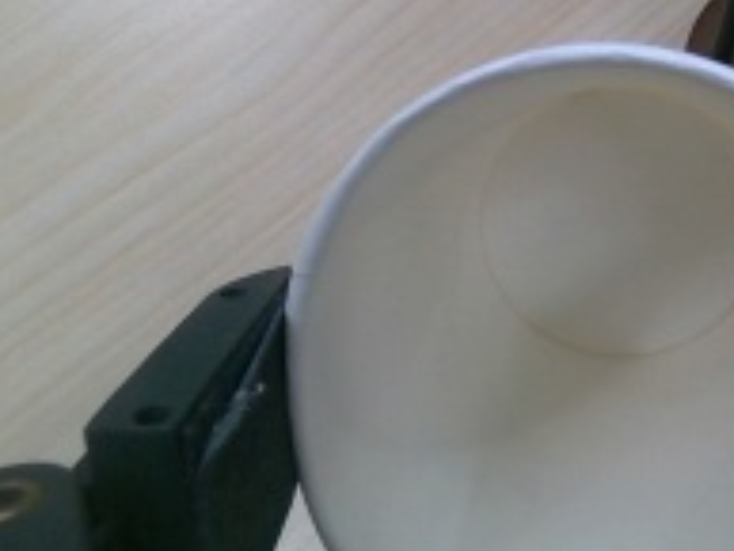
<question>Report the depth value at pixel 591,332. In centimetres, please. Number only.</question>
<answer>13.2</answer>
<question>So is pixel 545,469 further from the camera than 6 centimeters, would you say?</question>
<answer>yes</answer>
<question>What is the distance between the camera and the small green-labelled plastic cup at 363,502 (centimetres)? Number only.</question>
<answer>not in frame</answer>
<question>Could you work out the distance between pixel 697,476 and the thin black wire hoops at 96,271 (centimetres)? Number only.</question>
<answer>can't see any thin black wire hoops</answer>
